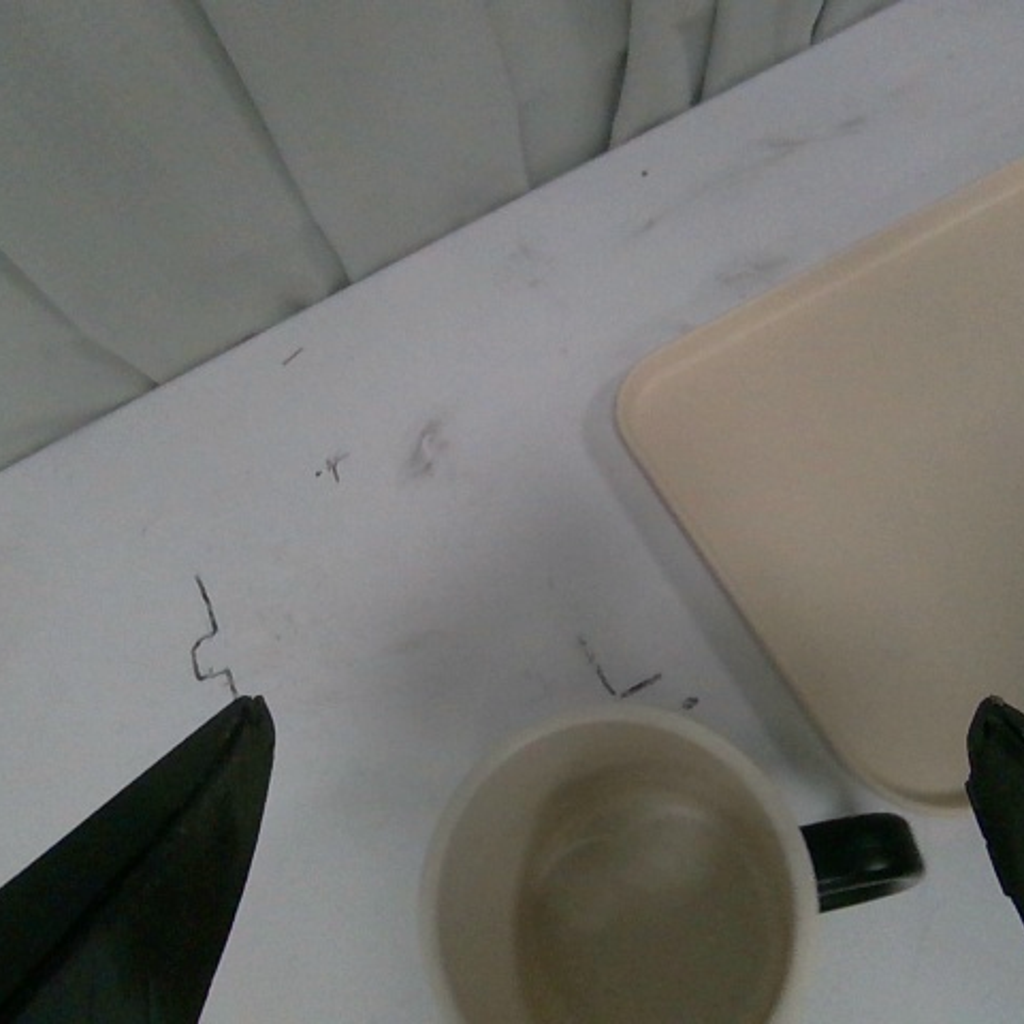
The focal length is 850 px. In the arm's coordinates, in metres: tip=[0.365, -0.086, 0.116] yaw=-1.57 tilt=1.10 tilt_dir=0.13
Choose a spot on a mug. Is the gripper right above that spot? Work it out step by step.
Mug: pixel (624, 897)
Going straight down, the gripper lands at: (700, 925)
Offset right in the picture ~ -0.024 m
Offset up in the picture ~ 0.009 m
Picture right, in the arm's axes = (cos(yaw), sin(yaw)) = (cos(-1.57), sin(-1.57)) = (0.001, -1.000)
Picture up, in the arm's axes = (-sin(yaw), cos(yaw)) = (1.000, 0.001)
Move = offset right * picture right + offset up * picture up = -0.024 * (0.001, -1.000) + 0.009 * (1.000, 0.001) = (0.009, 0.024) m
New position = tip + move = (0.365, -0.086) + (0.009, 0.024) = (0.374, -0.062) m
Distance to move = sqrt(0.009**2 + 0.024**2) = 0.026 m
Lined up (within 0.02 m)? 0.026 >= 0.02, so no
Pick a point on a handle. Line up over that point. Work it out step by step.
Handle: pixel (865, 854)
Going straight down, the gripper lands at: (700, 925)
Offset right in the picture ~ 0.044 m
Offset up in the picture ~ 0.006 m
Picture right, in the arm's axes = (cos(yaw), sin(yaw)) = (cos(-1.57), sin(-1.57)) = (0.001, -1.000)
Picture up, in the arm's axes = (-sin(yaw), cos(yaw)) = (1.000, 0.001)
Move = offset right * picture right + offset up * picture up = 0.044 * (0.001, -1.000) + 0.006 * (1.000, 0.001) = (0.006, -0.044) m
New position = tip + move = (0.365, -0.086) + (0.006, -0.044) = (0.371, -0.130) m
Distance to move = sqrt(0.006**2 + (-0.044)**2) = 0.044 m
Lined up before the move (within 0.02 m)? 0.044 >= 0.02, so no
